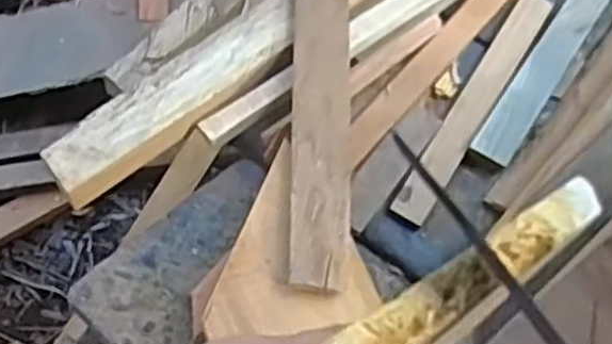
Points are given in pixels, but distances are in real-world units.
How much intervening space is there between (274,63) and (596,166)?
0.281 m

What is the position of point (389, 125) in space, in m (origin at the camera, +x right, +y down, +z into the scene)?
(0.074, -0.043, 0.777)

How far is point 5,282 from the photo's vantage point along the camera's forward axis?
50.40 inches

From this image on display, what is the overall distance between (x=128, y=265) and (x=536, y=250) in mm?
472

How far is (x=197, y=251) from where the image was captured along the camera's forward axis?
28.60 inches

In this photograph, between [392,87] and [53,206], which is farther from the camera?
[53,206]

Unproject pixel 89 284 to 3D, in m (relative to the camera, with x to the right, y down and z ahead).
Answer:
(-0.186, 0.097, 0.705)

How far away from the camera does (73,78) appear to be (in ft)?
4.074

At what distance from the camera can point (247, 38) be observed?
77.5cm

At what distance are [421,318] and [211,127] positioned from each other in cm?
49.8

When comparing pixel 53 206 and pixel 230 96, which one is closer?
pixel 230 96

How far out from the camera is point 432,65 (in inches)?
31.57

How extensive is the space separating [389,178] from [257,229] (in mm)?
136

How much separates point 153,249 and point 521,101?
35.8 cm

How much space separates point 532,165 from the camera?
0.755 metres

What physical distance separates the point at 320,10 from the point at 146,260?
0.276 meters

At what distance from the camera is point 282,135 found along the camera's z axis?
73.9cm

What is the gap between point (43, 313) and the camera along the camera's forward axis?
129.1 cm

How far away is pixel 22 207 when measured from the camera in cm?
129.5

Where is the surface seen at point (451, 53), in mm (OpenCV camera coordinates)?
(135, -113, 810)
